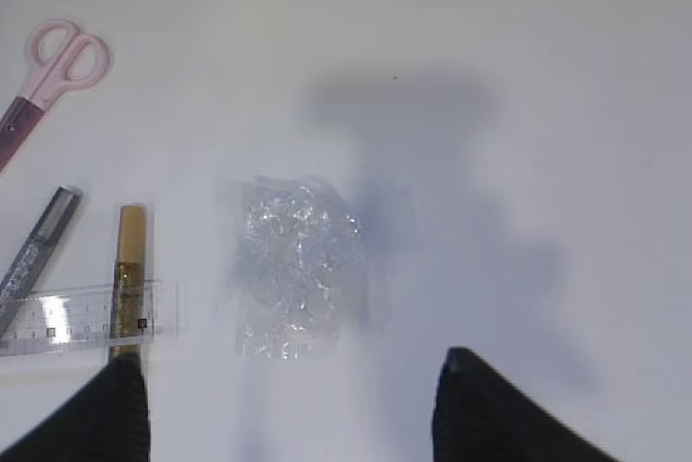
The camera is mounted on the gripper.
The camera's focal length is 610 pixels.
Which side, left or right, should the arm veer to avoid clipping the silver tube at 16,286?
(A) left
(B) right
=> (B) right
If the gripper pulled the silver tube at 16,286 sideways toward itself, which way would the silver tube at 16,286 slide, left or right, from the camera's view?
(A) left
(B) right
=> (B) right
